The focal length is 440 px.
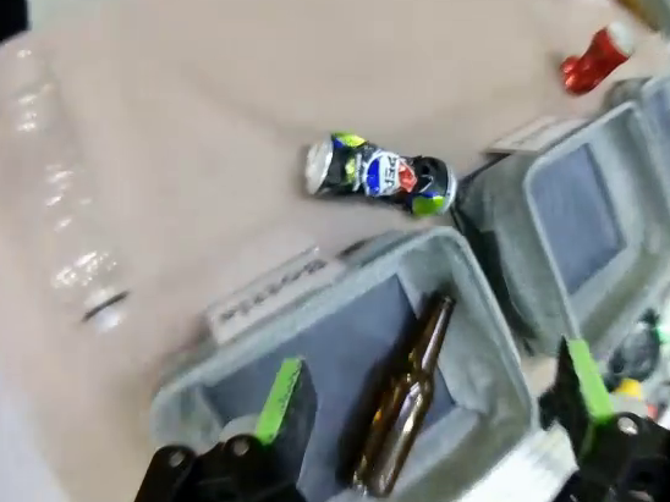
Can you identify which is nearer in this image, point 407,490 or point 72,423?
point 72,423

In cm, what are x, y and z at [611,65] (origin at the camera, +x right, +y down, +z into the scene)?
(36.4, -24.6, 46.9)

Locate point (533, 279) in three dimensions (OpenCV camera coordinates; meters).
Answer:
(0.181, 0.026, 0.377)

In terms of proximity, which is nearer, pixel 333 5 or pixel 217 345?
pixel 217 345

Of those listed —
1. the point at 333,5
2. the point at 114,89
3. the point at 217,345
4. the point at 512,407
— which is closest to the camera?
the point at 217,345

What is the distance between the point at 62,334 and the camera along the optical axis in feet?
1.07

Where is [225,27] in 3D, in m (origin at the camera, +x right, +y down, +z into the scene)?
(-0.112, -0.223, 0.398)

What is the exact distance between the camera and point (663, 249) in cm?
49.3

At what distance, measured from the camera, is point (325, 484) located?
1.267 feet

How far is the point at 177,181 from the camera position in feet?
1.22

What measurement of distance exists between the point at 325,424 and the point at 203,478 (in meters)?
0.32

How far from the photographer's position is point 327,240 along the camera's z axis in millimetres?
415

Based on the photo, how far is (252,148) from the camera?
39.8 centimetres

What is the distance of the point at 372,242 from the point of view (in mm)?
386

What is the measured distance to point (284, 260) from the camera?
40.0cm

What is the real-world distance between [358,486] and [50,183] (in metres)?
0.38

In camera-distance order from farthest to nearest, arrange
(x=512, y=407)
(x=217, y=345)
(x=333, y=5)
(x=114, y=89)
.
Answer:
(x=333, y=5) > (x=512, y=407) > (x=114, y=89) > (x=217, y=345)

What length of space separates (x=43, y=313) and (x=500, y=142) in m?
0.51

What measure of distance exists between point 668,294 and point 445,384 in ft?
2.21

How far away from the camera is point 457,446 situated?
41.4cm

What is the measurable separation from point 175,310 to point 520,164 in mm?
335

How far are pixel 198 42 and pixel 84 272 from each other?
241 mm

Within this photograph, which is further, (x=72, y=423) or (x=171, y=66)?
(x=171, y=66)
